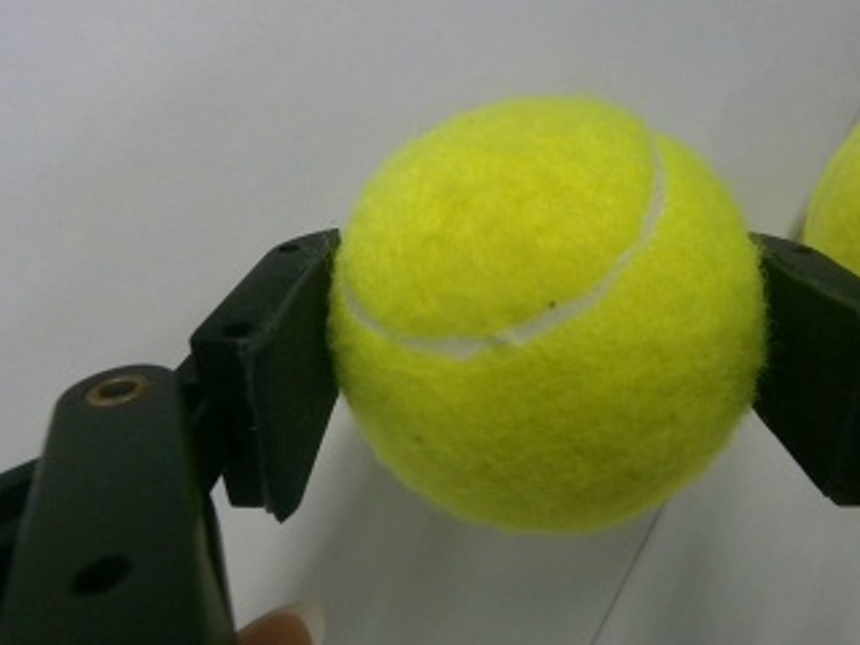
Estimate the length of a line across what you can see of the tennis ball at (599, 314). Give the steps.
True span ≈ 6.5 cm
Edge pixels: (331, 314), (761, 314)
Span in pixels = 761 − 331 = 430 px
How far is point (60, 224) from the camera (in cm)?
14.0
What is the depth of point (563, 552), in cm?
12.9
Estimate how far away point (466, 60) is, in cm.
17.4
